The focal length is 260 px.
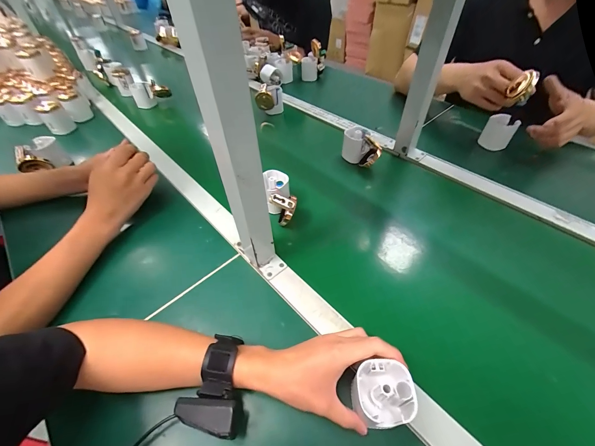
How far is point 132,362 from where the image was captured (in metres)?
0.299

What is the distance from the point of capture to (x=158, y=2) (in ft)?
6.924

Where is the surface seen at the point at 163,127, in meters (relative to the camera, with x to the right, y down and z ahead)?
(-0.484, -0.345, 0.950)

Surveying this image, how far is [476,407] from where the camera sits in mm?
385

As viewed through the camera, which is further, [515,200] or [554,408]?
[515,200]

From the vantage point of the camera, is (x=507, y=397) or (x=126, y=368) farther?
(x=507, y=397)

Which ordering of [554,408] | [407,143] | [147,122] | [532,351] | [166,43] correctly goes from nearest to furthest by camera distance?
[554,408] → [532,351] → [407,143] → [147,122] → [166,43]

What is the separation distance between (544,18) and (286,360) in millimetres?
1057

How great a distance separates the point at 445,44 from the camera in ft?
1.536

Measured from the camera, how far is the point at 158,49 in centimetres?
145.1

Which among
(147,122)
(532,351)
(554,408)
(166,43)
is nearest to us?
(554,408)

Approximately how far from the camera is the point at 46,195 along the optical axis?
1.779 ft

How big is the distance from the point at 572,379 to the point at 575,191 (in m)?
0.413

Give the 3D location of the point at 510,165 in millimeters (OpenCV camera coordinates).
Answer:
(521, -140, 644)

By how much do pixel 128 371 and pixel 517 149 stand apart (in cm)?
86.1

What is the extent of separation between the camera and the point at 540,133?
53.6 centimetres

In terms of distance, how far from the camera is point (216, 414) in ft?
0.880

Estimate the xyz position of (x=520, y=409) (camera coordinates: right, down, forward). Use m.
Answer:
(0.311, 0.259, 0.366)

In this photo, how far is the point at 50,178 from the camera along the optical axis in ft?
1.759

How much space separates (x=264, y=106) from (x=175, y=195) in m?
0.400

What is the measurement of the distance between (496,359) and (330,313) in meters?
0.269

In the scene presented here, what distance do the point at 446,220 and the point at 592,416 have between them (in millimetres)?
316

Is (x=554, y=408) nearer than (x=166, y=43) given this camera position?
Yes
